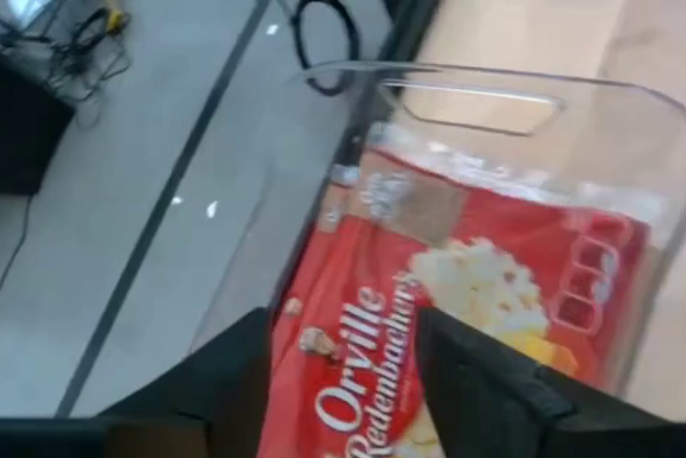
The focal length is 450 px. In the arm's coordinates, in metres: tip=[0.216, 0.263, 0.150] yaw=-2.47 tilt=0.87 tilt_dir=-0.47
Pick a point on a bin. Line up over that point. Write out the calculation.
Bin: at (637, 103)
Spot straight below the gripper: (457, 397)
Error right in the picture ≈ 0.116 m
Error up in the picture ≈ 0.144 m
Picture right, in the arm's axes = (cos(yaw), sin(yaw)) = (cos(-2.47), sin(-2.47)) = (-0.783, -0.622)
Picture up, in the arm's axes = (-sin(yaw), cos(yaw)) = (0.622, -0.783)
Move = error right × picture right + error up × picture up = 0.116 × (-0.783, -0.622) + 0.144 × (0.622, -0.783) = (-0.001, -0.185) m
New position = tip + move = (0.216, 0.263) + (-0.001, -0.185) = (0.215, 0.078) m
Distance to move = √((-0.001)² + (-0.185)²) = 0.185 m
Lined up before moving (within 0.02 m)? 0.185 ≥ 0.02, so no
